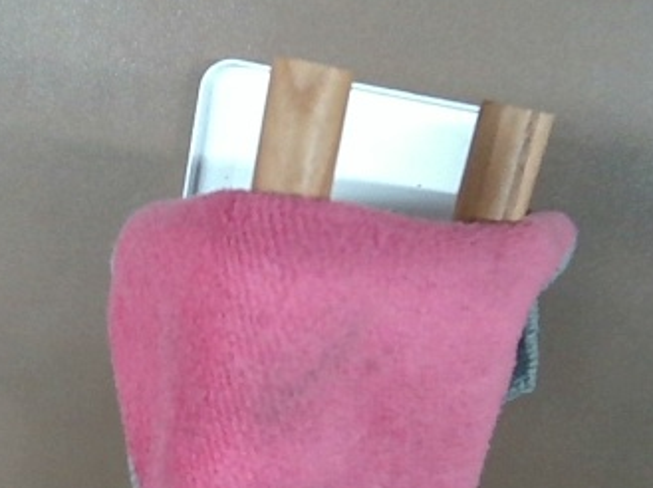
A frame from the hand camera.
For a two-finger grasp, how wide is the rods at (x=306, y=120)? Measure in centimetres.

1.4 centimetres.

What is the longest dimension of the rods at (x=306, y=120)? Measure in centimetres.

2.3 centimetres.

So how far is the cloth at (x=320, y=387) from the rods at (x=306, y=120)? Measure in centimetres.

4.9 centimetres.

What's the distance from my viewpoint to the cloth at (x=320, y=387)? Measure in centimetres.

14.6 centimetres.

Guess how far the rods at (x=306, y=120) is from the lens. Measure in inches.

5.2 inches.

